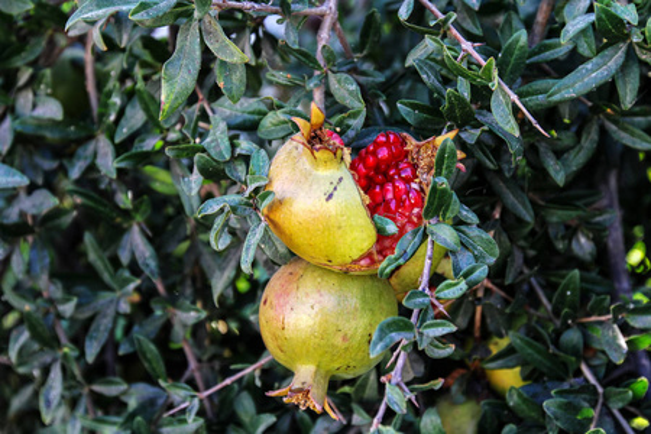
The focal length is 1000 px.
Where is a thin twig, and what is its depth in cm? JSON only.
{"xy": [223, 384], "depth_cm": 63.4}
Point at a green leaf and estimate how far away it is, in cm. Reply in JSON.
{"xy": [181, 70], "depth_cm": 54.2}
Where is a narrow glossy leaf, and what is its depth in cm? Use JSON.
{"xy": [589, 74], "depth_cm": 56.9}
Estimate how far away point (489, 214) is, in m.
0.649
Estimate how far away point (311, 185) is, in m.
0.521
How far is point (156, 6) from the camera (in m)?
0.520
